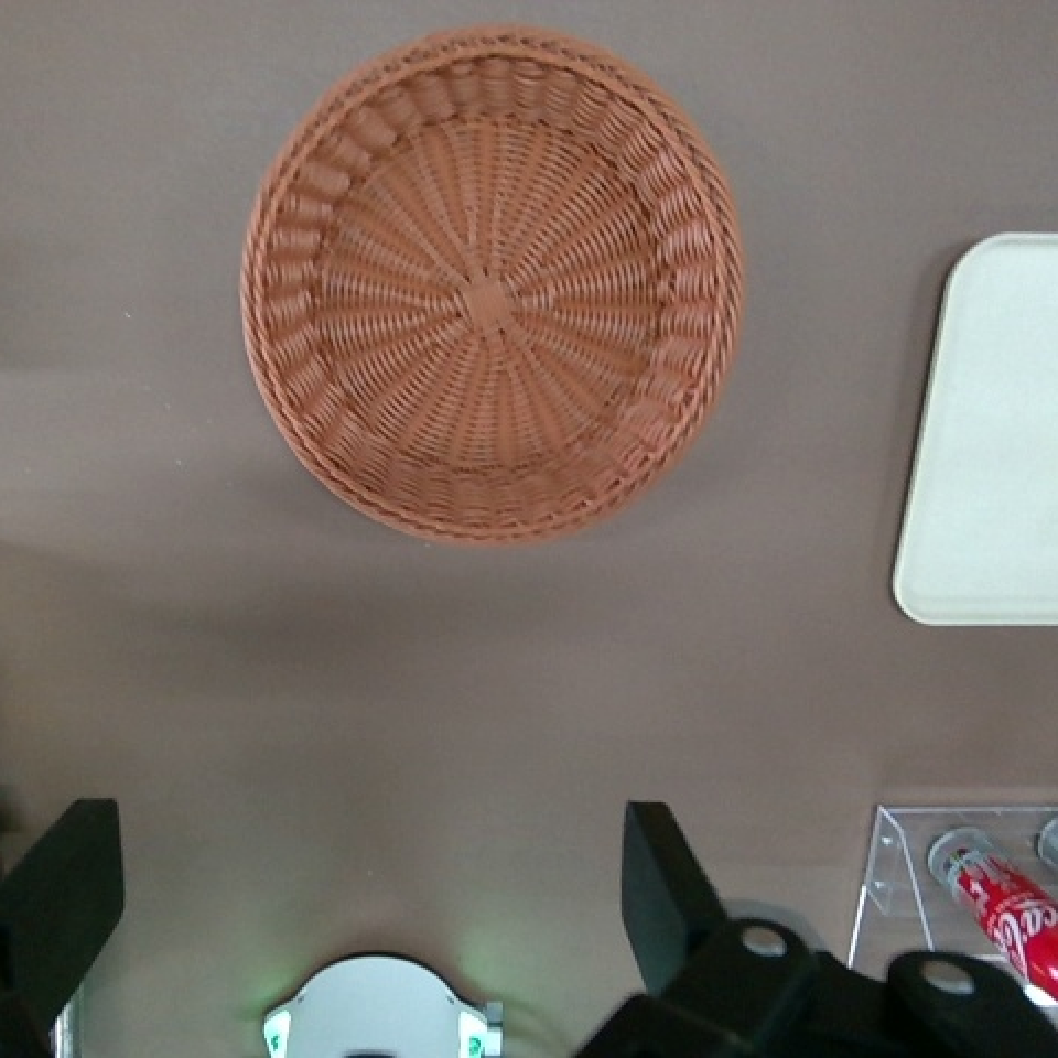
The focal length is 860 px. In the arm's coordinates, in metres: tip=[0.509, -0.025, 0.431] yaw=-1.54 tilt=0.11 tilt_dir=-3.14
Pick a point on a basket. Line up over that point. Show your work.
Basket: at (492, 283)
Where the gripper would land: (421, 446)
Gap right in the picture ~ 0.046 m
Gap up in the picture ~ 0.104 m
Picture right, in the arm's axes = (cos(yaw), sin(yaw)) = (cos(-1.54), sin(-1.54)) = (0.031, -1.000)
Picture up, in the arm's axes = (-sin(yaw), cos(yaw)) = (1.000, 0.031)
Move = gap right * picture right + gap up * picture up = 0.046 * (0.031, -1.000) + 0.104 * (1.000, 0.031) = (0.105, -0.043) m
New position = tip + move = (0.509, -0.025) + (0.105, -0.043) = (0.614, -0.068) m
Length of the move = sqrt(0.105**2 + (-0.043)**2) = 0.113 m
Lined up already (within 0.02 m)? 0.113 >= 0.02, so no
